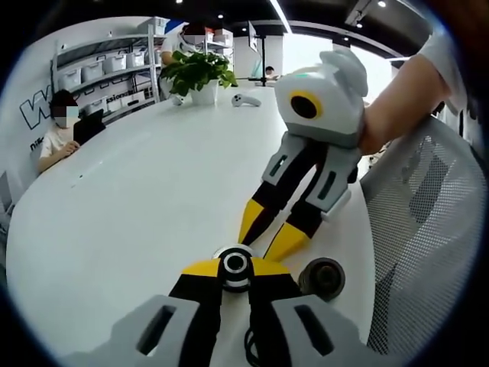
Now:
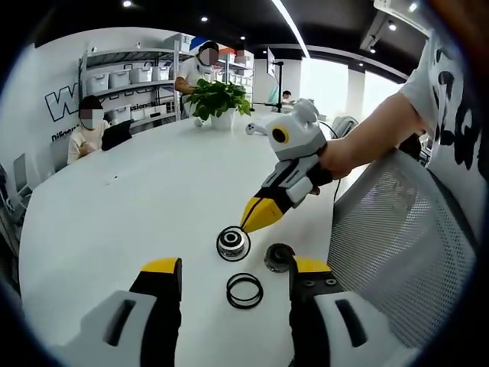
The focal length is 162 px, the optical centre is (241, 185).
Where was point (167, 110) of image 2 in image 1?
[145, 96]
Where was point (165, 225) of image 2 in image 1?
[135, 244]
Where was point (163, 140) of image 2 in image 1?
[138, 124]
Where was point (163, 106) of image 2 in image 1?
[141, 93]
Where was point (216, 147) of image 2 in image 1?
[199, 123]
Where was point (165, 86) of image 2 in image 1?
[141, 73]
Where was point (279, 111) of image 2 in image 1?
[264, 85]
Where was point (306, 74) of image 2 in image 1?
[288, 50]
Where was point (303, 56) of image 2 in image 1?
[285, 31]
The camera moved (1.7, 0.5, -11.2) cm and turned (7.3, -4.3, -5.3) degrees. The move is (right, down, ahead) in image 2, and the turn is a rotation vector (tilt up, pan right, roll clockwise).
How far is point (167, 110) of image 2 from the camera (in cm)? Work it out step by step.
Match in image 1: (145, 96)
Lens distortion: too large to triangulate
Estimated depth: about 248.9 cm
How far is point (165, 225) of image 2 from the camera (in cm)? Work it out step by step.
Match in image 1: (135, 244)
Lens distortion: too large to triangulate
Estimated depth: about 26.8 cm
